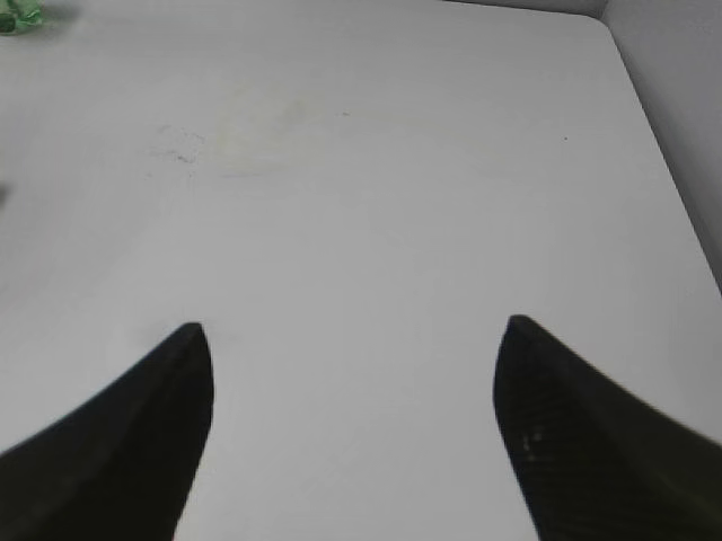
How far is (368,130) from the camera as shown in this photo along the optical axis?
1.563 ft

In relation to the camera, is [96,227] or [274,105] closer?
[96,227]

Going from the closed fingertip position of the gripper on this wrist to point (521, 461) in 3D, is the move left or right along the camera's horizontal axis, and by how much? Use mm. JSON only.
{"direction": "right", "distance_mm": 32}

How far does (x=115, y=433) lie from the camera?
0.254 ft

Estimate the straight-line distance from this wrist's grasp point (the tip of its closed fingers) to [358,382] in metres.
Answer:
0.218

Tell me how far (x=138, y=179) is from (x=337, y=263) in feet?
0.543

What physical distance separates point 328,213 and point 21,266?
20.5cm

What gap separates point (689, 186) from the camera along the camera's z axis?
487 millimetres

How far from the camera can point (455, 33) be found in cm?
58.4

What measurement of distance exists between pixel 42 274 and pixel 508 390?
34.0 cm

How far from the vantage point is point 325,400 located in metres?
0.324

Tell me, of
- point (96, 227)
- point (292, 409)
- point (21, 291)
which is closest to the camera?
point (292, 409)

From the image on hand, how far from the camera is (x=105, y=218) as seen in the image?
39.1 centimetres

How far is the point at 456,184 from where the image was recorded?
0.445 metres

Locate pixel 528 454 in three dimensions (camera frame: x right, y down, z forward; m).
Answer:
(0.031, 0.039, 0.105)

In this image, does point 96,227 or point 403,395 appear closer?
point 403,395

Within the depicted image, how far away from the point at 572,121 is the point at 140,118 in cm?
37.7

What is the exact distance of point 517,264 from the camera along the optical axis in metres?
0.399

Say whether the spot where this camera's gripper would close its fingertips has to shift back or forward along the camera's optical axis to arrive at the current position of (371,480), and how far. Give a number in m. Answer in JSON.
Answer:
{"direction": "forward", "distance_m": 0.178}

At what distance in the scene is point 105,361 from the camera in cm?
32.6

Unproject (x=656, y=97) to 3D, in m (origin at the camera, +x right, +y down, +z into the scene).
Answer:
(0.284, -0.148, 0.542)

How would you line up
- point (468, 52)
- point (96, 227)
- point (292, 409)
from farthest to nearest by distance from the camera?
point (468, 52) > point (96, 227) > point (292, 409)

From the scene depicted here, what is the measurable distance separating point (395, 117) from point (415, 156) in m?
0.051

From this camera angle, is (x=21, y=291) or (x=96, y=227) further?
(x=96, y=227)

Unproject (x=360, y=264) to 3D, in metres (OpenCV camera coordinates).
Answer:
(-0.002, 0.010, 0.387)

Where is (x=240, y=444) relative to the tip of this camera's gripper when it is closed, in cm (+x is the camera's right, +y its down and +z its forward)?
(-6.6, 8.1, 18.3)

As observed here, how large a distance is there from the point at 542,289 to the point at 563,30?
13.99 inches
